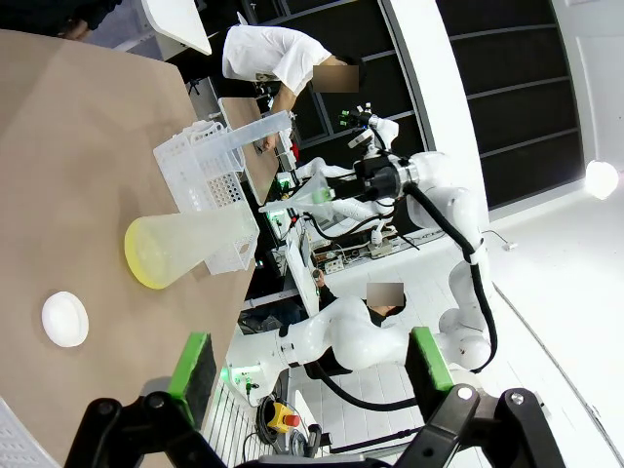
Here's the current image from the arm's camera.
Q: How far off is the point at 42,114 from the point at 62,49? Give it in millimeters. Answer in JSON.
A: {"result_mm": 134}
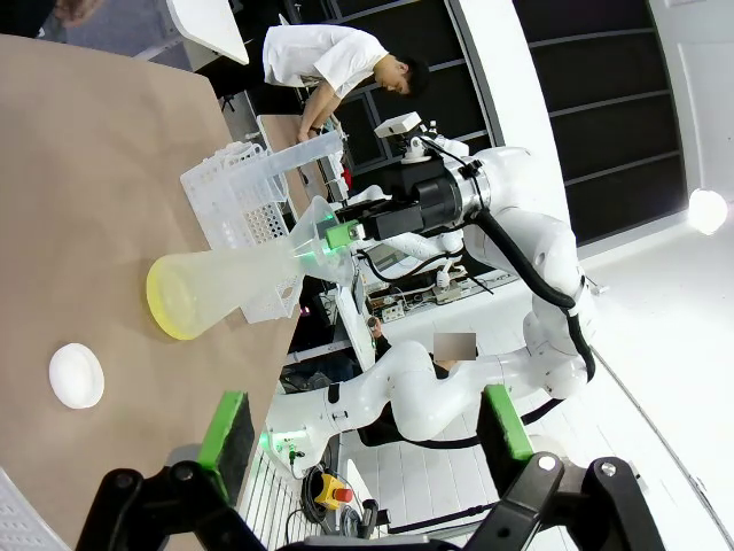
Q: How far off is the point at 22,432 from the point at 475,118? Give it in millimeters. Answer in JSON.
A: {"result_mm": 4893}
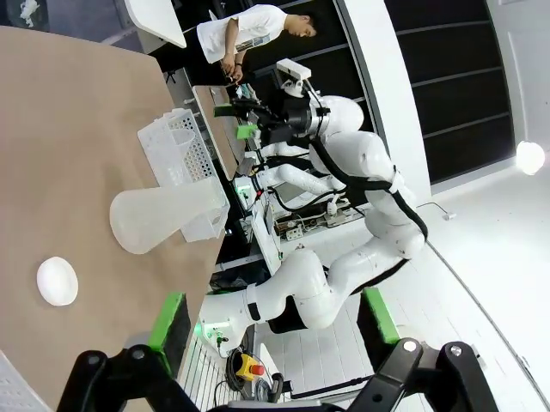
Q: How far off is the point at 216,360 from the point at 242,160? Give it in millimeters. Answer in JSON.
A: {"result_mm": 1679}
